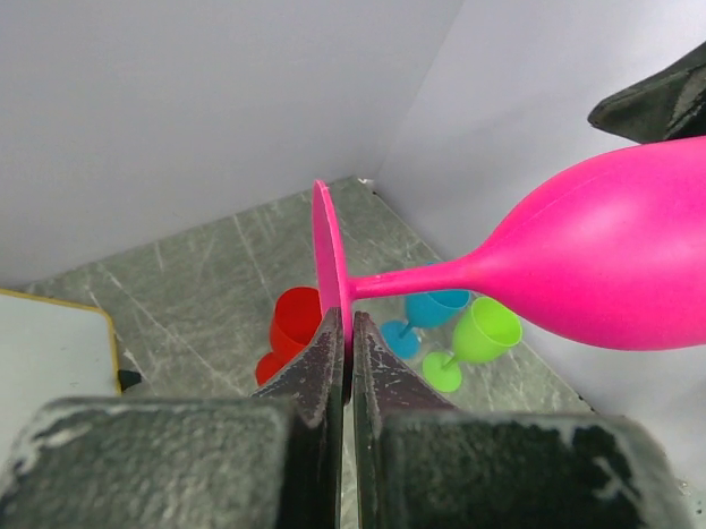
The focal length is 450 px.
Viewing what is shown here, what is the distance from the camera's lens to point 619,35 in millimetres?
628

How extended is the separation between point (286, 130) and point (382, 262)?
1.012ft

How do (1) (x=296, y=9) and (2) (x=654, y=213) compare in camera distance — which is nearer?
(2) (x=654, y=213)

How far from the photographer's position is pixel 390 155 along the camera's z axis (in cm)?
99.6

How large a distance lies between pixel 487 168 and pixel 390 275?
2.487 ft

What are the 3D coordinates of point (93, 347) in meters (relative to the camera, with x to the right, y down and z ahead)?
(-0.320, 0.102, 0.545)

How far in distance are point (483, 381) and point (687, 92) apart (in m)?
0.619

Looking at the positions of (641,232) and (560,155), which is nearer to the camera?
(641,232)

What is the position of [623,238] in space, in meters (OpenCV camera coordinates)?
(0.084, -0.008, 0.136)

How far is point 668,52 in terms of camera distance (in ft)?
1.959

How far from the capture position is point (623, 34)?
2.045 ft

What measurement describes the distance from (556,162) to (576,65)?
0.153m

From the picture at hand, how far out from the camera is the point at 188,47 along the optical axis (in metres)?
0.506

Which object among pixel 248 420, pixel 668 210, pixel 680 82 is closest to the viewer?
pixel 248 420

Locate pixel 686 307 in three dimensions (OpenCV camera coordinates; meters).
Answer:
(0.103, 0.013, 0.135)

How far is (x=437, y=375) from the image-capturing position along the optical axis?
29.27 inches

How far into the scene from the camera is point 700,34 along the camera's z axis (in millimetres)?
569

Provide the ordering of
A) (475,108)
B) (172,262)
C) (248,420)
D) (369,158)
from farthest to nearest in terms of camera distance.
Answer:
(369,158), (475,108), (172,262), (248,420)

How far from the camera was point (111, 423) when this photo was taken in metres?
0.033

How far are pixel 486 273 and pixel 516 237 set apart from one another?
0.016 metres

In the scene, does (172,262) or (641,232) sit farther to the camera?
(172,262)

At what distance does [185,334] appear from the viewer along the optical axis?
25.13 inches

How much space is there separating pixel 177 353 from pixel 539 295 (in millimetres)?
571
